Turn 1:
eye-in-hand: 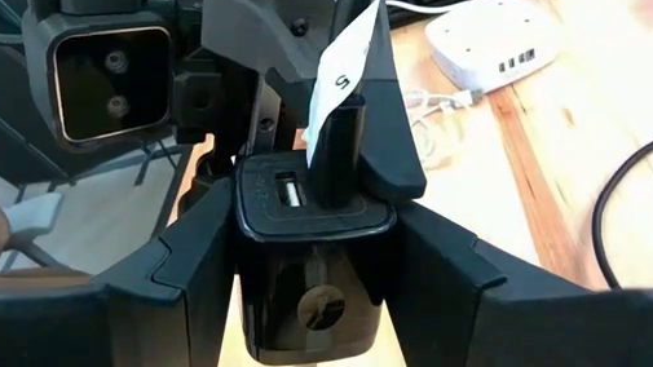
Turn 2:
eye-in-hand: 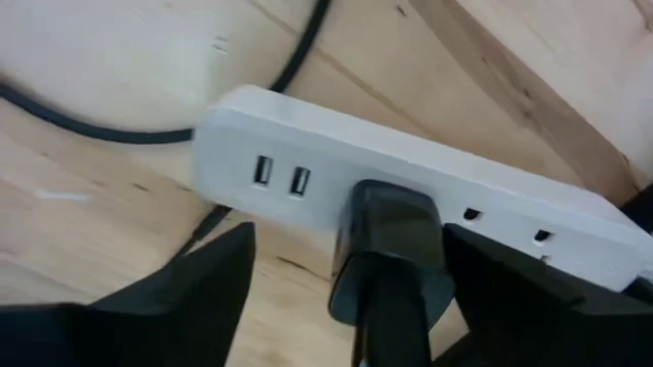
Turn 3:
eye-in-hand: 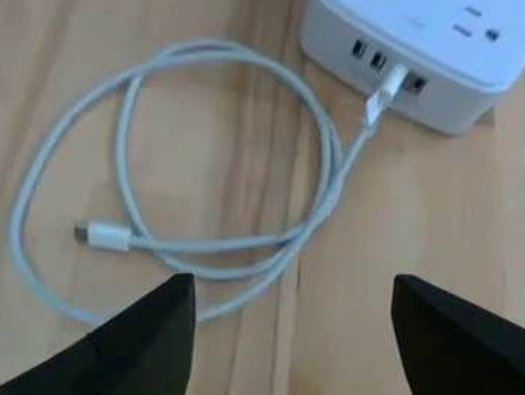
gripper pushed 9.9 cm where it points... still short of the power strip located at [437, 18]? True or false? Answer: true
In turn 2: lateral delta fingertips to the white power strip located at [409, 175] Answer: That's 2 cm right.
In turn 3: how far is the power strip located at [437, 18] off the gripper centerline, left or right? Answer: I'd say 7 cm right.
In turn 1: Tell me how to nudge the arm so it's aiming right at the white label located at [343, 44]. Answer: That's 0 cm right and 4 cm up.
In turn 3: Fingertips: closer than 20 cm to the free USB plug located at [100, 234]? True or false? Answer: true
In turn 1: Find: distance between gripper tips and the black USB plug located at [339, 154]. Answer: Roughly 3 cm.
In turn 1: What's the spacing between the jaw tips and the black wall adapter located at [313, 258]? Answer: That's about 3 cm.
